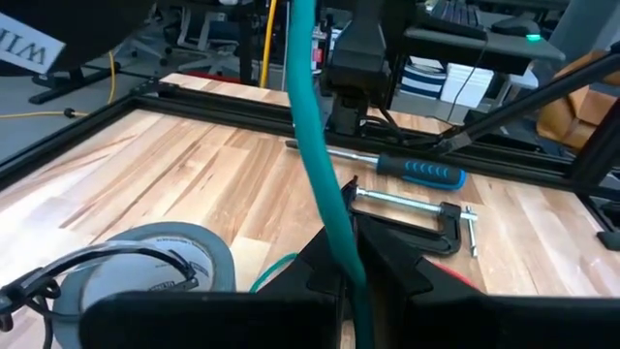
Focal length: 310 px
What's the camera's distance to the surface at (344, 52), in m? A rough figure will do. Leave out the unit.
0.42
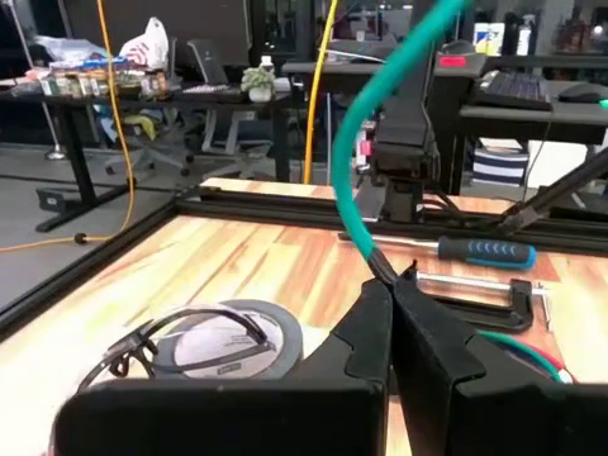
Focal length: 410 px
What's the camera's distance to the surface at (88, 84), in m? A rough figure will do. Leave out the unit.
2.07
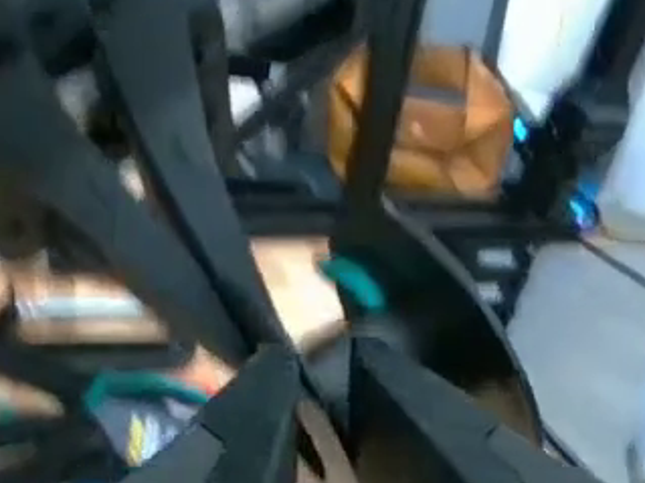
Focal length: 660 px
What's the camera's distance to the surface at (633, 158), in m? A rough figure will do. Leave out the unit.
3.35
